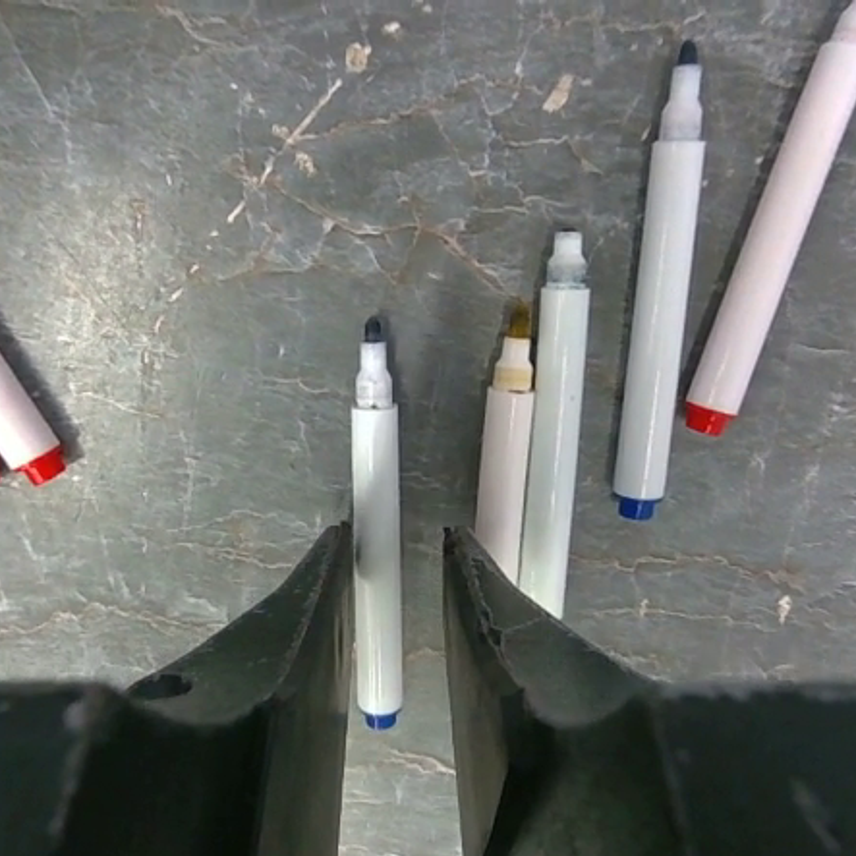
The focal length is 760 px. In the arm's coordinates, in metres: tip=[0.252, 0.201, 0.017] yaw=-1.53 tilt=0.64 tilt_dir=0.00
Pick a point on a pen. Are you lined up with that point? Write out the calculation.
Pen: pixel (843, 62)
Spot straight below the gripper: (397, 548)
Gap right in the image ≈ 0.077 m
Gap up in the image ≈ 0.089 m
Image right, in the arm's axes = (cos(yaw), sin(yaw)) = (cos(-1.53), sin(-1.53)) = (0.041, -0.999)
Image up, in the arm's axes = (-sin(yaw), cos(yaw)) = (0.999, 0.041)
Move = gap right × image right + gap up × image up = 0.077 × (0.041, -0.999) + 0.089 × (0.999, 0.041) = (0.092, -0.073) m
Goal = tip + move = (0.252, 0.201) + (0.092, -0.073) = (0.344, 0.128) m
Length of the move = √(0.092² + (-0.073)²) = 0.117 m
Lined up (within 0.02 m)? 0.117 ≥ 0.02, so no
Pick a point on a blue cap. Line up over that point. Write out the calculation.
Blue cap: pixel (636, 511)
Spot straight below the gripper: (397, 548)
Gap right in the image ≈ 0.047 m
Gap up in the image ≈ 0.007 m
Image right, in the arm's axes = (cos(yaw), sin(yaw)) = (cos(-1.53), sin(-1.53)) = (0.041, -0.999)
Image up, in the arm's axes = (-sin(yaw), cos(yaw)) = (0.999, 0.041)
Move = gap right × image right + gap up × image up = 0.047 × (0.041, -0.999) + 0.007 × (0.999, 0.041) = (0.009, -0.047) m
Goal = tip + move = (0.252, 0.201) + (0.009, -0.047) = (0.261, 0.154) m
Length of the move = √(0.009² + (-0.047)²) = 0.048 m
Already lined up (within 0.02 m)? 0.048 ≥ 0.02, so no
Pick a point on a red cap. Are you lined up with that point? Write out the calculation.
Red cap: pixel (702, 420)
Spot straight below the gripper: (397, 548)
Gap right in the image ≈ 0.059 m
Gap up in the image ≈ 0.026 m
Image right, in the arm's axes = (cos(yaw), sin(yaw)) = (cos(-1.53), sin(-1.53)) = (0.041, -0.999)
Image up, in the arm's axes = (-sin(yaw), cos(yaw)) = (0.999, 0.041)
Move = gap right × image right + gap up × image up = 0.059 × (0.041, -0.999) + 0.026 × (0.999, 0.041) = (0.028, -0.058) m
Goal = tip + move = (0.252, 0.201) + (0.028, -0.058) = (0.280, 0.143) m
Length of the move = √(0.028² + (-0.058)²) = 0.064 m
Lined up (within 0.02 m)? 0.064 ≥ 0.02, so no
